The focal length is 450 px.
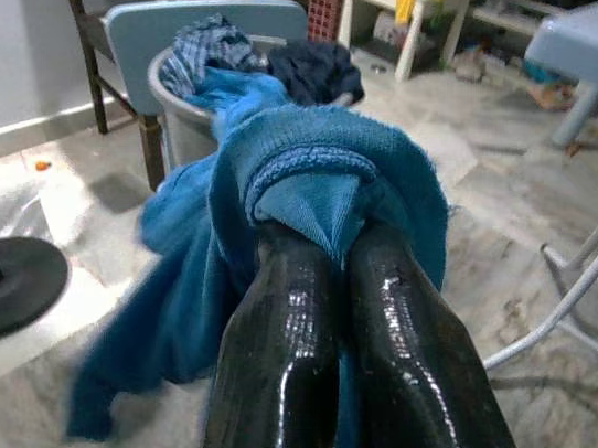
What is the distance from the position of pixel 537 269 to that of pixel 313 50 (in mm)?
969

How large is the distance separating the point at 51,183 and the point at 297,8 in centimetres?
95.3

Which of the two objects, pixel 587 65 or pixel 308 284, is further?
pixel 587 65

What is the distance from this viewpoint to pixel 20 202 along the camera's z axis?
1.280 m

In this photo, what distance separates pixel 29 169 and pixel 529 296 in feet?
5.059

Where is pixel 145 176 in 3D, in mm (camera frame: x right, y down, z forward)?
(-497, -156, 1428)

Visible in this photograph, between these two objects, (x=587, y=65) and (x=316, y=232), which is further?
(x=587, y=65)

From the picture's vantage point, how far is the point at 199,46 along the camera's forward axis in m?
0.714

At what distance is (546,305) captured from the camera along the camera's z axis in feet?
3.956

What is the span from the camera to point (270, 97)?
55.8 cm

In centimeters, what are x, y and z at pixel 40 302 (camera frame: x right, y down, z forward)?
(-59.2, 18.0, 101.9)

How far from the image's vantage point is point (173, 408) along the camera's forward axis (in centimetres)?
90.2

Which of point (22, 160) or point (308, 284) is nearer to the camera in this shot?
point (308, 284)

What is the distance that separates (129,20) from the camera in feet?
2.426

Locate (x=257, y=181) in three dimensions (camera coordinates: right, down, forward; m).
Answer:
(-0.009, -0.009, 0.094)

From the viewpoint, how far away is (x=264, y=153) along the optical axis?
98 millimetres

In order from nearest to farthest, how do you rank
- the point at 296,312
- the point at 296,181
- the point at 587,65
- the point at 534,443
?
the point at 296,312, the point at 296,181, the point at 587,65, the point at 534,443

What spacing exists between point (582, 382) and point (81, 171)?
4.935 ft

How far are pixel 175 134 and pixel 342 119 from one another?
63.7 cm

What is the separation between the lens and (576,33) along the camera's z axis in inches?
19.74

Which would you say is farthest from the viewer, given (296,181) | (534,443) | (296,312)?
(534,443)

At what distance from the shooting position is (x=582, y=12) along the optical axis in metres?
0.580

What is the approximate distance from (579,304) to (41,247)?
1.439 meters
